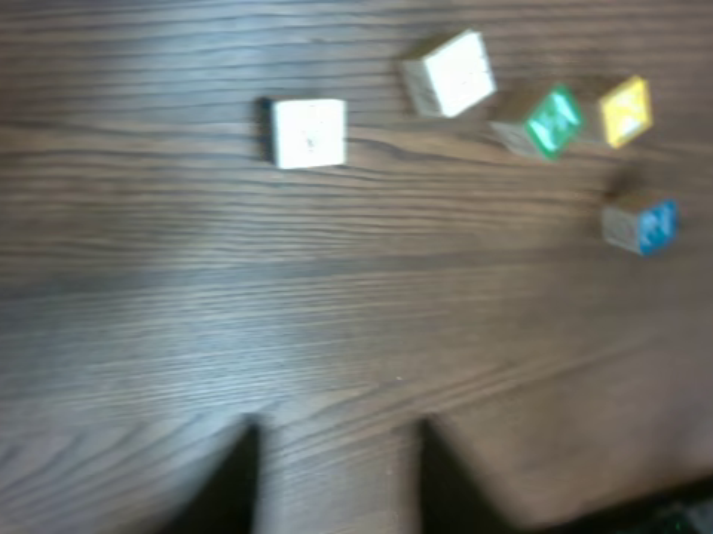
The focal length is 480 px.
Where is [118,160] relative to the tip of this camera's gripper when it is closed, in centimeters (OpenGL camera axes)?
(-10.2, 8.2, -11.7)

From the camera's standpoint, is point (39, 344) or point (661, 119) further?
point (661, 119)

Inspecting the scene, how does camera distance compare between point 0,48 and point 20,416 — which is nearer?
point 0,48

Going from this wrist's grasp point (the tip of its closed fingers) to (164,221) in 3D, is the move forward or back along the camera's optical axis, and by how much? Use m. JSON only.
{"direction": "forward", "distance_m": 0.135}

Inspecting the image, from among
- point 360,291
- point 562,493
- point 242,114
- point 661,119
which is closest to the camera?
point 242,114

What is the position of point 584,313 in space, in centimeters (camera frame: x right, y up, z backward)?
(17.6, -3.6, -38.1)

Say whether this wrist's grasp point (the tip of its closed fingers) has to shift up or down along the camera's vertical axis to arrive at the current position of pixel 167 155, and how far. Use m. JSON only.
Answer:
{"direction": "up", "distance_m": 0.086}

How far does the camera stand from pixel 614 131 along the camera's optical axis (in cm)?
28.1

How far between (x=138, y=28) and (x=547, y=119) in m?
0.204

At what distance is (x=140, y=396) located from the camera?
0.258 meters

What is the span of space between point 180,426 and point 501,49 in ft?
0.919

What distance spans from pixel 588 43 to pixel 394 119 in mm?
133

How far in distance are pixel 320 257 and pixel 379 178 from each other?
2.15 inches

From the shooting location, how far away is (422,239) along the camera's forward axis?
0.295 meters

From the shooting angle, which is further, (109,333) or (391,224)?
(391,224)

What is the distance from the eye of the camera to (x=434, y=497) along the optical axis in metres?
0.067

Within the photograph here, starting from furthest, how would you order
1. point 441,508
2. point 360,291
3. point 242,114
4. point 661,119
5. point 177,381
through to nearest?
point 661,119 → point 360,291 → point 177,381 → point 242,114 → point 441,508

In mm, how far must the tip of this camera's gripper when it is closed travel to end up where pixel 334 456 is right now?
257

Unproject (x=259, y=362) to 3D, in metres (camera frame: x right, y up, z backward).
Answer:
(-0.057, -0.056, -0.280)

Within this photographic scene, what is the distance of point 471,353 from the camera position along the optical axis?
1.140 feet

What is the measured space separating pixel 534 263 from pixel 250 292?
0.197 metres

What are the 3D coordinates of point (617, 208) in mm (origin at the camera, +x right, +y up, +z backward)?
(179, 40, -340)

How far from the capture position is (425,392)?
345 mm

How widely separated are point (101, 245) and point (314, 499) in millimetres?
230

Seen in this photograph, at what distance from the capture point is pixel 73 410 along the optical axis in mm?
246

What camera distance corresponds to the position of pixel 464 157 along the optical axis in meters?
0.284

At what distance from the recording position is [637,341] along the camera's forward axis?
422 mm
